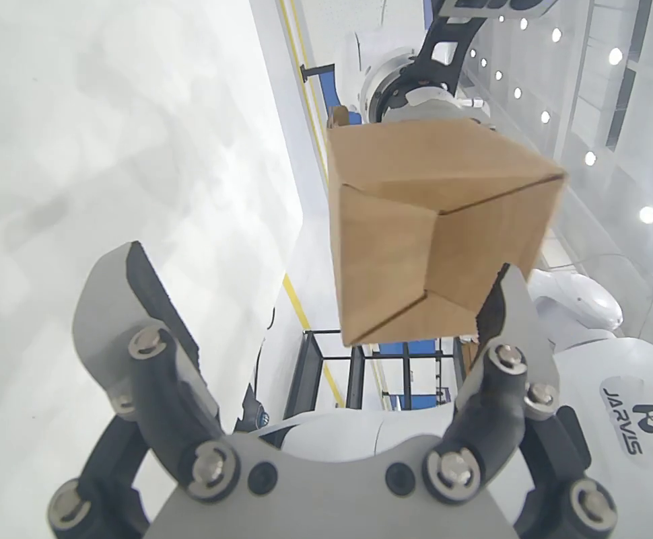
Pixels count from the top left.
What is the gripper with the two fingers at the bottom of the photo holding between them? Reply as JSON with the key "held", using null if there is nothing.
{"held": null}
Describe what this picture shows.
A wrist camera looks out past two gripper fingers at a brown cardboard box, with white robot parts, a dark frame and a ceiling dotted with round lights behind it.
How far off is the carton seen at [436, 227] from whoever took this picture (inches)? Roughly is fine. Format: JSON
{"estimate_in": 5}
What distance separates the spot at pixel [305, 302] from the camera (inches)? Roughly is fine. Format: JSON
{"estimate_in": 98}
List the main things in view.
gripper fingers, brown cardboard box, white robot parts, black metal frame, ceiling lights
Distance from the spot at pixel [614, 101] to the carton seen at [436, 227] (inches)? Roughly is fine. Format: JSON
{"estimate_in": 216}
